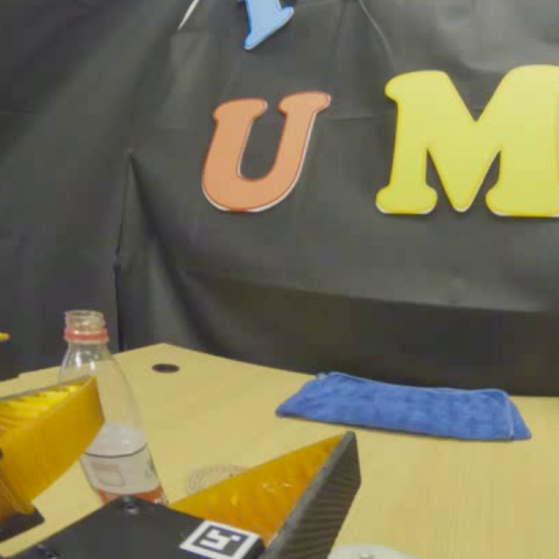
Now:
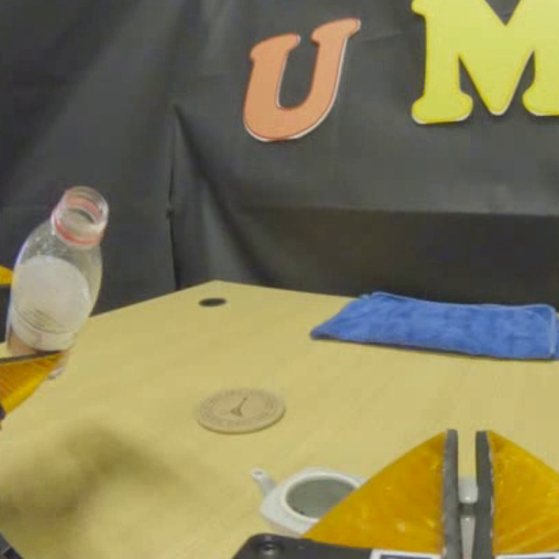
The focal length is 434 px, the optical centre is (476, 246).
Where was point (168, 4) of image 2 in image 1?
[140, 43]
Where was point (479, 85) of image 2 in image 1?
[444, 180]
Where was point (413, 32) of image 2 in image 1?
[384, 116]
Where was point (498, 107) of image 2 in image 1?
[461, 203]
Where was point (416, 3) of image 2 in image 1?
[389, 87]
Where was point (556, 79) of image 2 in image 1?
[519, 181]
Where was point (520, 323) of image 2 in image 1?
[477, 407]
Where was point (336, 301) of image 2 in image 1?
[294, 378]
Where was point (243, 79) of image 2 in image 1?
[205, 140]
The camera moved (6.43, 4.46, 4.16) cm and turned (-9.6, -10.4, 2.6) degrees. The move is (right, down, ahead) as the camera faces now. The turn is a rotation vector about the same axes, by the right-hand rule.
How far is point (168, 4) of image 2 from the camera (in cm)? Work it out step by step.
In image 1: (140, 43)
Lens distortion: too large to triangulate
Depth ≈ 87.2 cm
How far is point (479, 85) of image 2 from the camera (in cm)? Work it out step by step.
In image 1: (444, 180)
Lens distortion: too large to triangulate
Depth ≈ 69.5 cm
